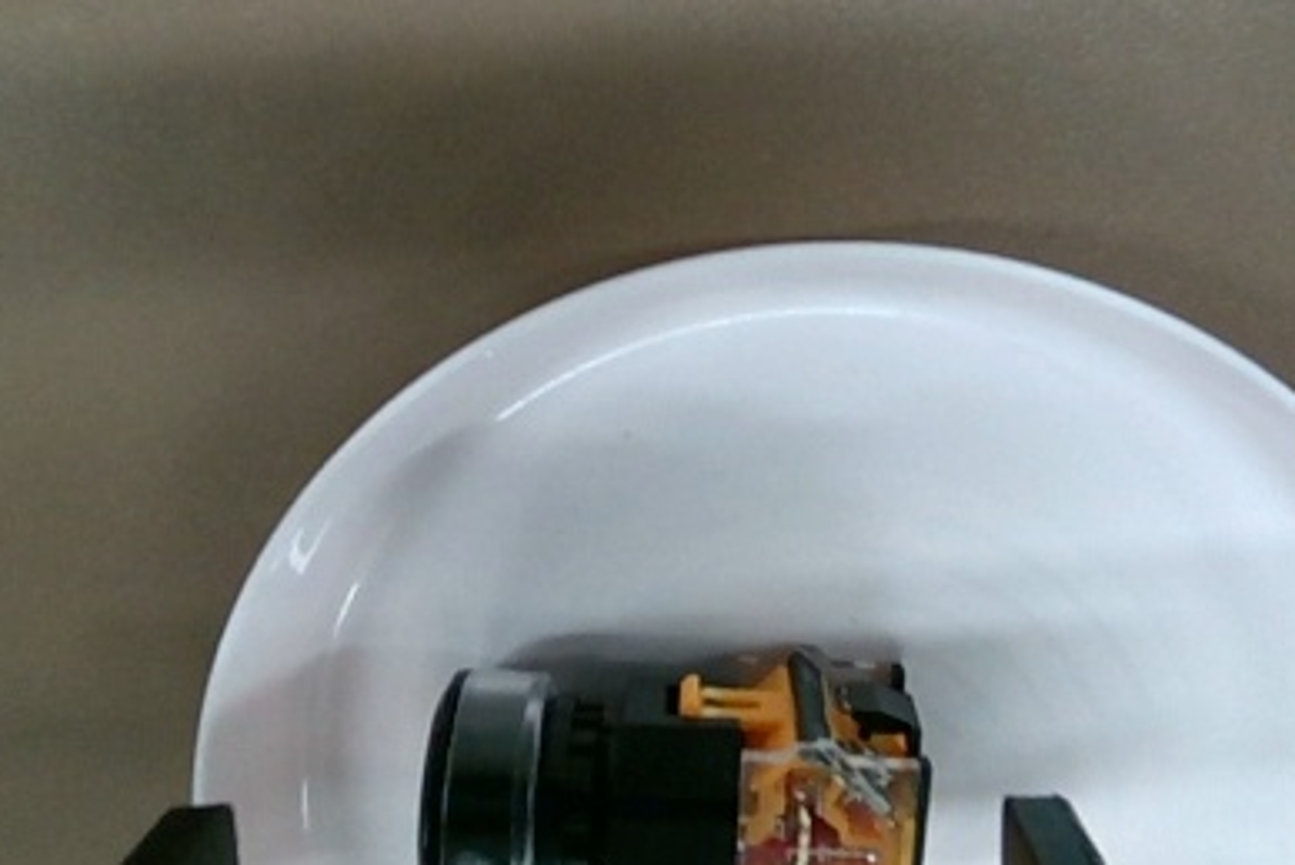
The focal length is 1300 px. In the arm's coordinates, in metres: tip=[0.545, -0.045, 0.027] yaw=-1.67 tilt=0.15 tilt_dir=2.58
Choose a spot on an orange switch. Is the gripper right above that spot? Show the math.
Orange switch: pixel (682, 833)
Where the gripper would land: (625, 794)
Error right in the image ≈ 0.008 m
Error up in the image ≈ -0.005 m
Image right, in the arm's axes = (cos(yaw), sin(yaw)) = (cos(-1.67), sin(-1.67)) = (-0.099, -0.995)
Image up, in the arm's axes = (-sin(yaw), cos(yaw)) = (0.995, -0.099)
Move = error right × image right + error up × image up = 0.008 × (-0.099, -0.995) + (-0.005) × (0.995, -0.099) = (-0.006, -0.007) m
Target = tip + move = (0.545, -0.045) + (-0.006, -0.007) = (0.539, -0.052) m
Distance to move = √((-0.006)² + (-0.007)²) = 0.009 m
Lined up (within 0.02 m)? 0.009 < 0.02, so yes
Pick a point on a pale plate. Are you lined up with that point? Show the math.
Pale plate: pixel (969, 445)
Where the gripper would land: (625, 794)
Error right in the image ≈ 0.046 m
Error up in the image ≈ 0.040 m
Image right, in the arm's axes = (cos(yaw), sin(yaw)) = (cos(-1.67), sin(-1.67)) = (-0.099, -0.995)
Image up, in the arm's axes = (-sin(yaw), cos(yaw)) = (0.995, -0.099)
Move = error right × image right + error up × image up = 0.046 × (-0.099, -0.995) + 0.040 × (0.995, -0.099) = (0.035, -0.050) m
Target = tip + move = (0.545, -0.045) + (0.035, -0.050) = (0.580, -0.095) m
Distance to move = √(0.035² + (-0.050)²) = 0.061 m
Lined up (within 0.02 m)? 0.061 ≥ 0.02, so no
